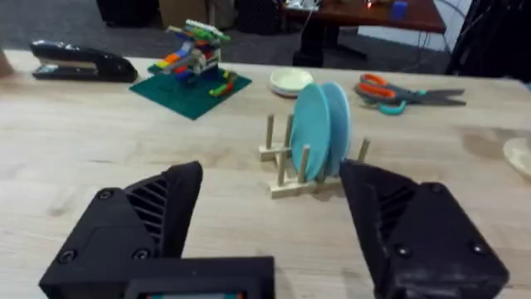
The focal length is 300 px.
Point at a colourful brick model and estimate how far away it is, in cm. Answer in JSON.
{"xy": [193, 79], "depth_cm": 55.8}
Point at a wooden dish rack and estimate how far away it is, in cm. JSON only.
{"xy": [292, 189], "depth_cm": 36.8}
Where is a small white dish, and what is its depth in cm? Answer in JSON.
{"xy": [289, 81], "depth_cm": 56.3}
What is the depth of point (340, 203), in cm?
37.0
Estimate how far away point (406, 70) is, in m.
2.46
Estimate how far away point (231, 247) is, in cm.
32.0
